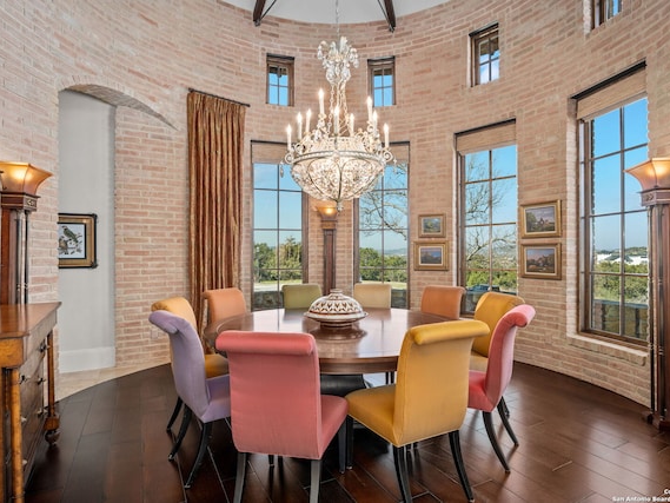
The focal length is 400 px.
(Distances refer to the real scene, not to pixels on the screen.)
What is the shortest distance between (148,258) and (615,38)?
16.6 feet

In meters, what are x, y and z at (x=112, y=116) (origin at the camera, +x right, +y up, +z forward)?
(-2.45, 1.49, 4.46)

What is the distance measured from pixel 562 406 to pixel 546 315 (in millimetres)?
1241

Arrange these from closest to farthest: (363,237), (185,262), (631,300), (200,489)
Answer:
(200,489)
(631,300)
(185,262)
(363,237)

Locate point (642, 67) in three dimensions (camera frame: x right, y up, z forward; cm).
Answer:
(255, 153, 335)

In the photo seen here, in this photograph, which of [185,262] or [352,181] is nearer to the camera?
[352,181]

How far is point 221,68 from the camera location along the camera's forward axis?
16.5ft

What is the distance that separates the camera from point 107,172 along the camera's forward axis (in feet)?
14.6

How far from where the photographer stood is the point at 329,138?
312cm

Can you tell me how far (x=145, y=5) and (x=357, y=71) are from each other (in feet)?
8.78

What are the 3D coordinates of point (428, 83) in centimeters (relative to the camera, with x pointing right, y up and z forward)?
(122, 221, 532)

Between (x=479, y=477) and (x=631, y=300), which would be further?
(x=631, y=300)

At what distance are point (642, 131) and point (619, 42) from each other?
0.79m

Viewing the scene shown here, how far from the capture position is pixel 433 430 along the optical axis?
2.02 m

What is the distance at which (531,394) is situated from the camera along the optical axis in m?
3.54

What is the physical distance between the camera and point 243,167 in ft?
17.0

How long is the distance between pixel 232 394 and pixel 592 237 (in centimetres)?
381

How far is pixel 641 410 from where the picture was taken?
3.18 meters

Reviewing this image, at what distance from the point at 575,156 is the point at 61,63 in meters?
4.90

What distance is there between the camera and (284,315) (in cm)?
339

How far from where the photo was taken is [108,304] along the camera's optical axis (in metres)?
4.45

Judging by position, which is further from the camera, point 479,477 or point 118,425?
point 118,425

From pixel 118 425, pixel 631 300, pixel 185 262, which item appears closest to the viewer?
pixel 118 425
